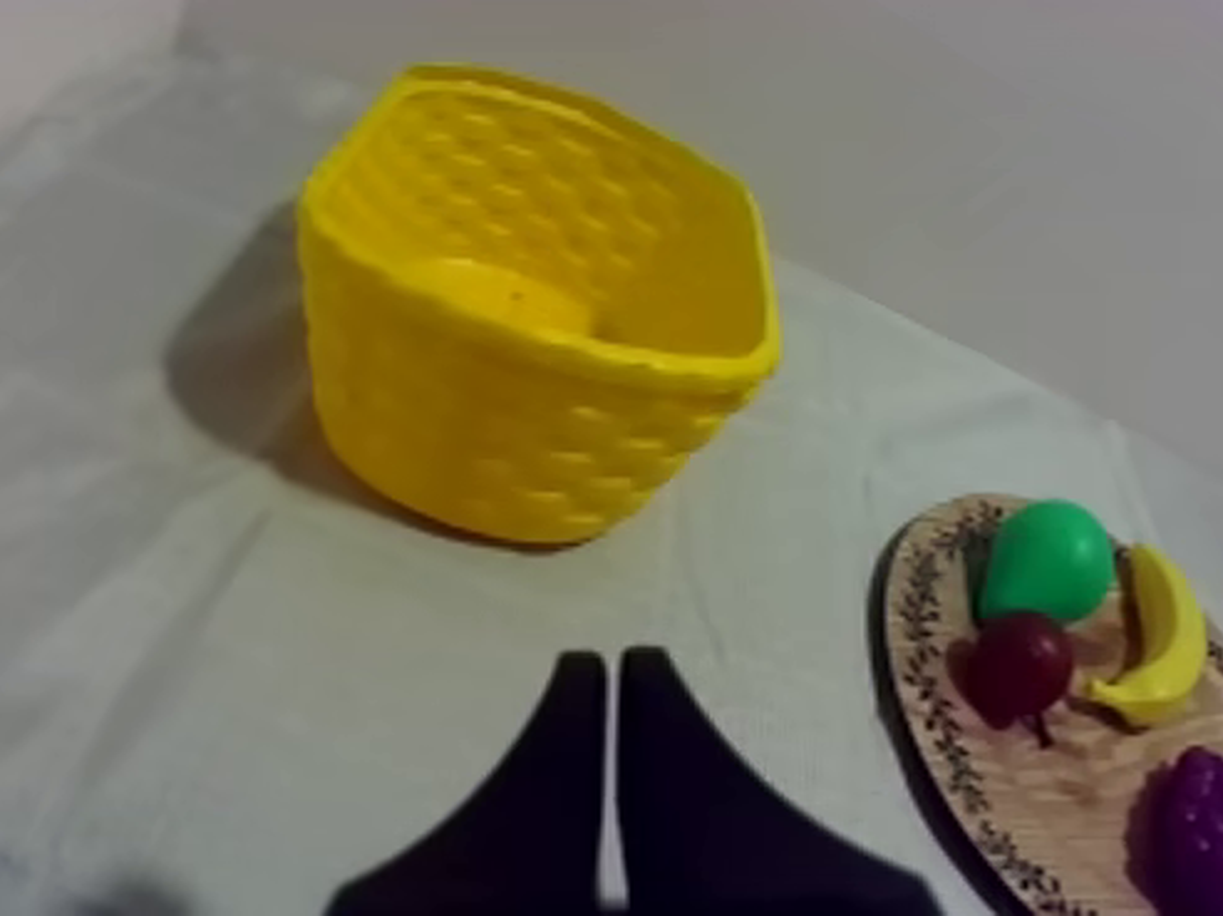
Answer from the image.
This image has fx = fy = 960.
Give me the depth of the yellow latticed plastic basket located at 529,388. (in mm) Number only. -> 327
Judging by the image, how wide do you think the yellow latticed plastic basket located at 529,388 is, in mm? Number only. -> 173
